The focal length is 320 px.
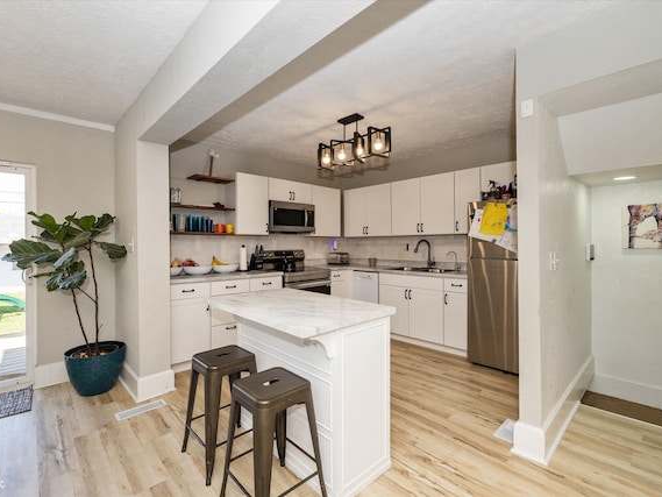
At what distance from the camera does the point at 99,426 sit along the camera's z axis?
2.30 meters

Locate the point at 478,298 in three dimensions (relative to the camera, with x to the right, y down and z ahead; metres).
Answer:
(1.52, 0.52, 3.40)

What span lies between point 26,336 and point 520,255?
4.17 meters

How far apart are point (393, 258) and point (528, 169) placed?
10.3 feet

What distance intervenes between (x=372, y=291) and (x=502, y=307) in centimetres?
168

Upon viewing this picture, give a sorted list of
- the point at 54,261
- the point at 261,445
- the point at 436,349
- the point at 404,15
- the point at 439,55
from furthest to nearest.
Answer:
the point at 436,349
the point at 54,261
the point at 439,55
the point at 404,15
the point at 261,445

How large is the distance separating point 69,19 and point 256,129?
6.16 ft

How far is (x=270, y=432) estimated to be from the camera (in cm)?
141

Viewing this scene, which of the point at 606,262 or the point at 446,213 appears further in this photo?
the point at 446,213

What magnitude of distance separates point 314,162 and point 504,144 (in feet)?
8.40

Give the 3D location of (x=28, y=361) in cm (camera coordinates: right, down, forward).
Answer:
(-280, 104, 293)

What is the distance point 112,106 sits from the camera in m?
2.82

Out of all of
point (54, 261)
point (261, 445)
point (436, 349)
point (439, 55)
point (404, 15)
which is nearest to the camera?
point (261, 445)

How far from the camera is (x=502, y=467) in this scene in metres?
1.90

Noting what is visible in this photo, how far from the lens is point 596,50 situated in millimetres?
1718

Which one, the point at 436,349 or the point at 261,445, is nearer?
the point at 261,445

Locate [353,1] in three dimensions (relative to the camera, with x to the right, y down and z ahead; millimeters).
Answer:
(81, -924, 1218)

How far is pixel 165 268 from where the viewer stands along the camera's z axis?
291 centimetres

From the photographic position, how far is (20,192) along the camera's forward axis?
2896mm

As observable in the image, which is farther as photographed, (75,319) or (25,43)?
(75,319)

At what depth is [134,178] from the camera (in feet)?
9.09

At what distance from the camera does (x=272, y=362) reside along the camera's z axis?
200 cm

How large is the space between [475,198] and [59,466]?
4.29m
